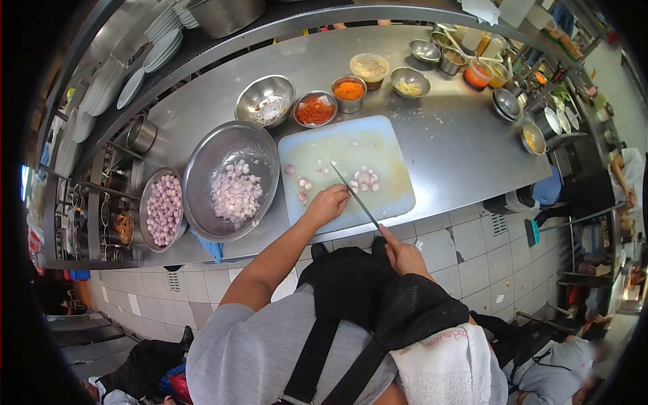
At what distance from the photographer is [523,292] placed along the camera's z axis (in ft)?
4.30

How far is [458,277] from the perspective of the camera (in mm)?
1363

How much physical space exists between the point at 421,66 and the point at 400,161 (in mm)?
557

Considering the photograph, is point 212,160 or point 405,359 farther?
point 212,160

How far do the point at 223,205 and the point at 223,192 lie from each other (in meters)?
0.05

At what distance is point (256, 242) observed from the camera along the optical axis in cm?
64.0

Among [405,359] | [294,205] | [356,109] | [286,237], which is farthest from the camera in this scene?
[356,109]

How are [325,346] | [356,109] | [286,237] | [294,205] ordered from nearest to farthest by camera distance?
1. [325,346]
2. [286,237]
3. [294,205]
4. [356,109]

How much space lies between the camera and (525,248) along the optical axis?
1347 millimetres

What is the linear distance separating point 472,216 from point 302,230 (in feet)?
4.83

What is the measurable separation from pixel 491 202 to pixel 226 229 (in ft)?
6.00

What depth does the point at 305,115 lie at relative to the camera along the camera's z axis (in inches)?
26.46

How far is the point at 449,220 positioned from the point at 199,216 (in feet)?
5.08

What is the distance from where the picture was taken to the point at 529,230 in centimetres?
133.1

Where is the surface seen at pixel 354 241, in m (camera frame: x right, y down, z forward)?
(0.078, 0.302, 1.453)

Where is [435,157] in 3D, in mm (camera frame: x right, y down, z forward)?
(324, -146, 670)

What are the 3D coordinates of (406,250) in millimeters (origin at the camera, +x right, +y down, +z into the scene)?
(150, 122, 465)

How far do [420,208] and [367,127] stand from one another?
316 millimetres

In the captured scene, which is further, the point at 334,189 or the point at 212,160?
the point at 212,160

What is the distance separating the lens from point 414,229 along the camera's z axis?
143.5 centimetres

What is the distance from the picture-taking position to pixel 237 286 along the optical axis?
1.078 ft

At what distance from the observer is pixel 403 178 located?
0.62 m

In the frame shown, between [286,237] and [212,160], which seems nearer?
[286,237]
